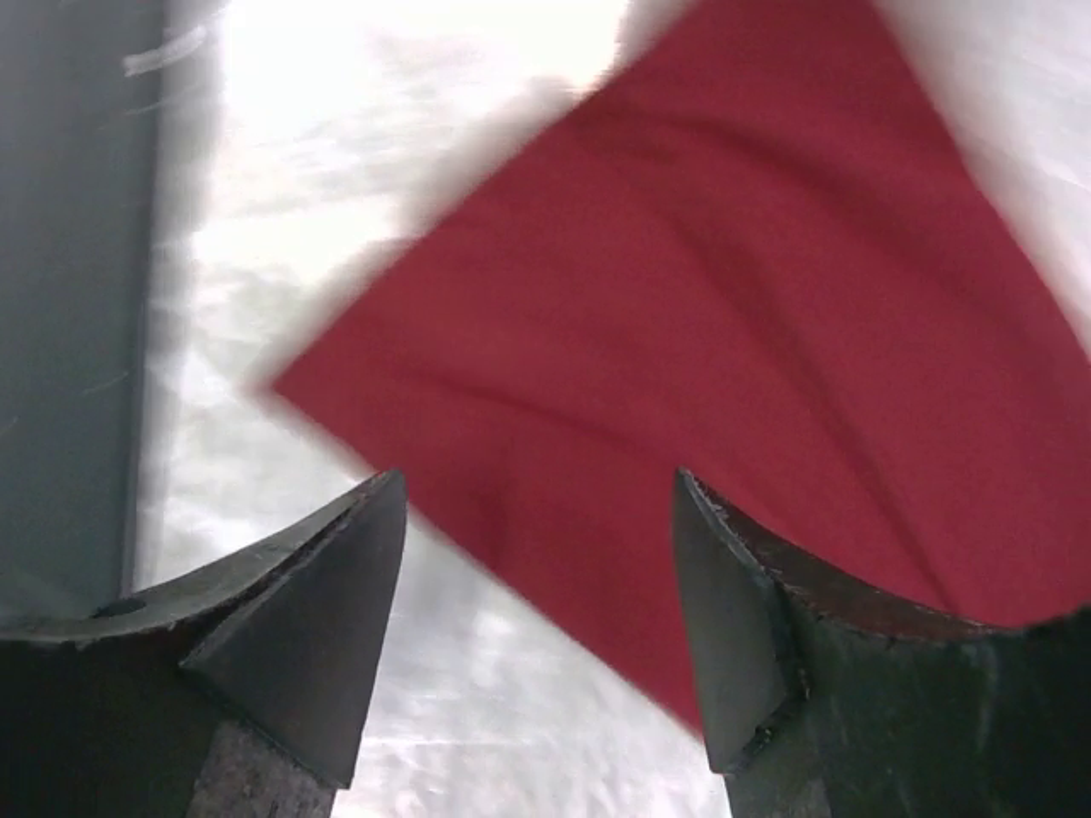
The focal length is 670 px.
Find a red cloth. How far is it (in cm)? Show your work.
Pixel: (744, 273)
Endpoints: (534, 602), (996, 214)
Apparent span = sqrt((996 - 534)^2 + (602 - 214)^2) = 603 px
Real span ≈ 25.1 cm
Depth = focal length * real span / apparent span = 670 * 25.1 / 603 = 27.9 cm
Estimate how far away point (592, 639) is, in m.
0.283
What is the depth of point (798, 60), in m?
0.244
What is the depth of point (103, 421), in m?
0.226
